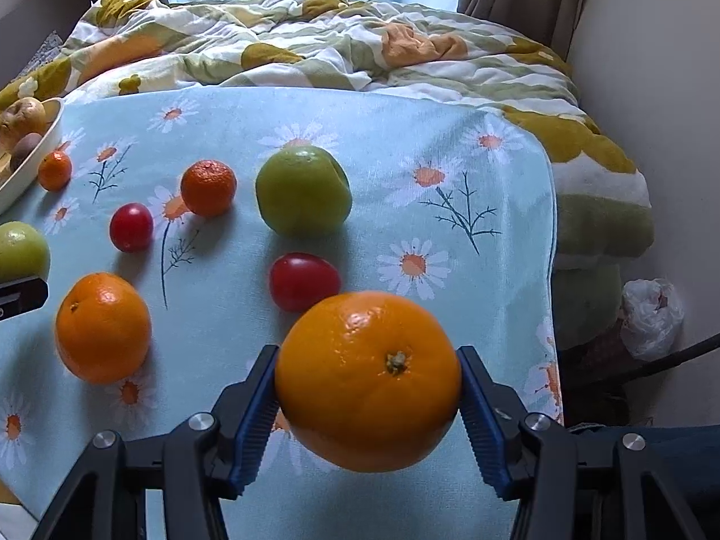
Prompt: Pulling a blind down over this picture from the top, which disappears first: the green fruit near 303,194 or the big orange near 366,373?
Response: The green fruit

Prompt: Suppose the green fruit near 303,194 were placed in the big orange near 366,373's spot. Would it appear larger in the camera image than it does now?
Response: Yes

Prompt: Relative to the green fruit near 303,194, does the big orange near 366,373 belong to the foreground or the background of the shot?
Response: The foreground

